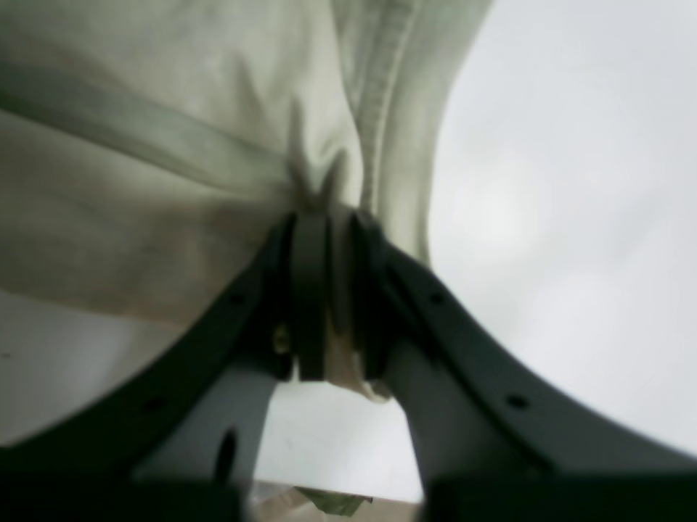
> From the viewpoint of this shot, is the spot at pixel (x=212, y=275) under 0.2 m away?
Yes.
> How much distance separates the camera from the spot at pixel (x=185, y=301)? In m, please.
Somewhere near 0.123 m.
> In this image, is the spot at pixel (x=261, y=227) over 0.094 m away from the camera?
Yes.
